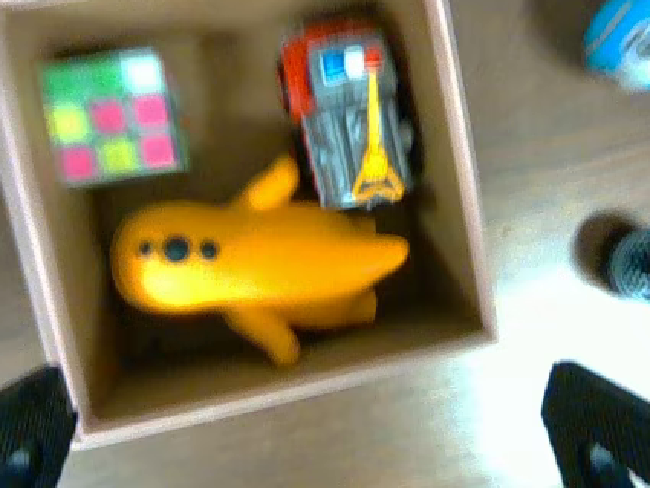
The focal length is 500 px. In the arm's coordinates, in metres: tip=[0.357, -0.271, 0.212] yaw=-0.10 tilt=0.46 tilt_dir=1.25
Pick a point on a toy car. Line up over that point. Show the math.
Toy car: at (337, 74)
Where the gripper would land: (278, 278)
Error right in the picture ≈ 0.026 m
Error up in the picture ≈ 0.099 m
Picture right, in the arm's axes = (cos(yaw), sin(yaw)) = (cos(-0.10), sin(-0.10)) = (0.995, -0.100)
Picture up, in the arm's axes = (-sin(yaw), cos(yaw)) = (0.100, 0.995)
Move = error right × picture right + error up × picture up = 0.026 × (0.995, -0.100) + 0.099 × (0.100, 0.995) = (0.036, 0.096) m
Goal = tip + move = (0.357, -0.271) + (0.036, 0.096) = (0.393, -0.175) m
Distance to move = √(0.036² + 0.096²) = 0.103 m
Lined up already (within 0.02 m)? 0.103 ≥ 0.02, so no
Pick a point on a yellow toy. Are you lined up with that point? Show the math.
Yellow toy: at (273, 260)
Where the gripper would land: (278, 278)
Error right in the picture ≈ -0.003 m
Error up in the picture ≈ 0.009 m
Picture right, in the arm's axes = (cos(yaw), sin(yaw)) = (cos(-0.10), sin(-0.10)) = (0.995, -0.100)
Picture up, in the arm's axes = (-sin(yaw), cos(yaw)) = (0.100, 0.995)
Move = error right × picture right + error up × picture up = -0.003 × (0.995, -0.100) + 0.009 × (0.100, 0.995) = (-0.002, 0.009) m
Goal = tip + move = (0.357, -0.271) + (-0.002, 0.009) = (0.355, -0.262) m
Distance to move = √((-0.002)² + 0.009²) = 0.009 m
Lined up (within 0.02 m)? 0.009 < 0.02, so yes
